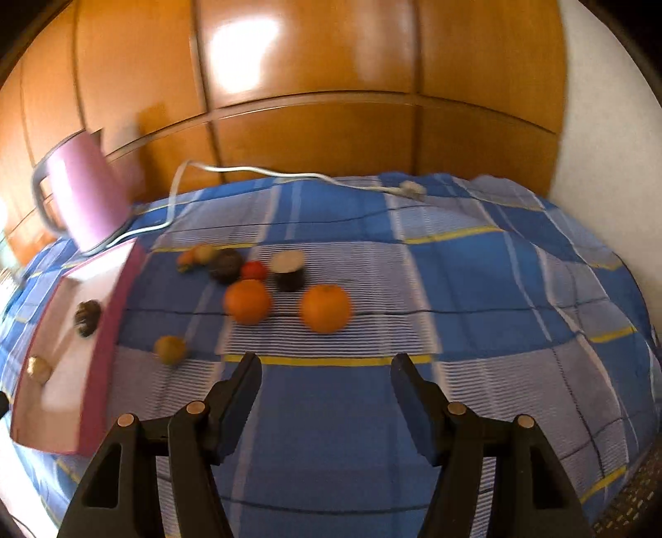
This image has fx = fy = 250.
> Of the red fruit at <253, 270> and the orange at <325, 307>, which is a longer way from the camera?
red fruit
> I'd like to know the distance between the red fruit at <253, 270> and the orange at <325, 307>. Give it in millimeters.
90
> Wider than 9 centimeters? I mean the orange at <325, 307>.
Nope.
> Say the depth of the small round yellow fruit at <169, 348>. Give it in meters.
0.167
